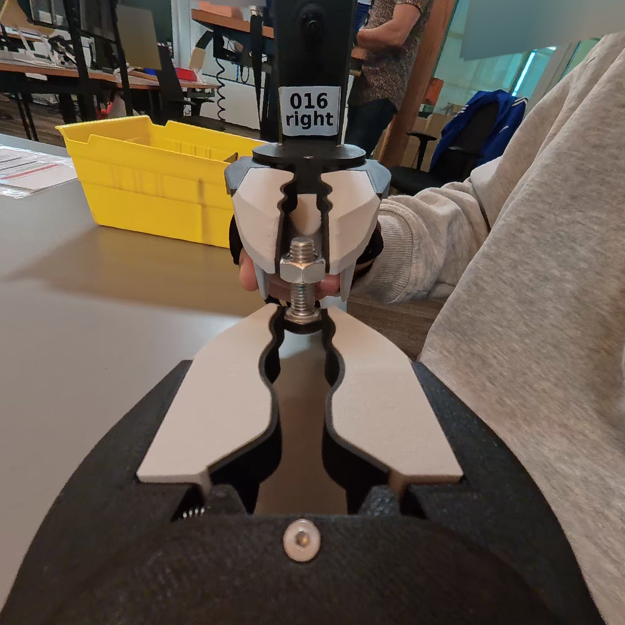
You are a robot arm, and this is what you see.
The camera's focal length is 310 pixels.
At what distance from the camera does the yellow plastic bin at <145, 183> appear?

35 centimetres

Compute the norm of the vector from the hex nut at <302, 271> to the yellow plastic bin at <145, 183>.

33 centimetres

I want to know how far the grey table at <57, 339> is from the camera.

23 centimetres

